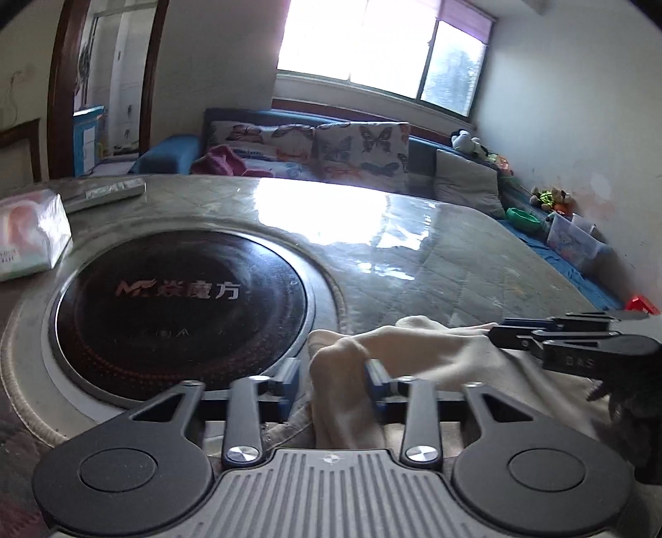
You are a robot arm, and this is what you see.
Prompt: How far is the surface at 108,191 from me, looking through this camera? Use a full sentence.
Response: Looking through the camera, the surface at 108,191 is about 337 millimetres away.

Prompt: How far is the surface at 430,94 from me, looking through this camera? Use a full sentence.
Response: Looking through the camera, the surface at 430,94 is about 2451 millimetres away.

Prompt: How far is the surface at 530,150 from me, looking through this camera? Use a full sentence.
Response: Looking through the camera, the surface at 530,150 is about 2023 millimetres away.

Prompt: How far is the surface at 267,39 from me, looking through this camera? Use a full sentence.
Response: Looking through the camera, the surface at 267,39 is about 1363 millimetres away.

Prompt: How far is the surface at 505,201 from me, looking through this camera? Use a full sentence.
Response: Looking through the camera, the surface at 505,201 is about 2145 millimetres away.

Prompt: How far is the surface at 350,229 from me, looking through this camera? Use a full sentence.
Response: Looking through the camera, the surface at 350,229 is about 399 millimetres away.

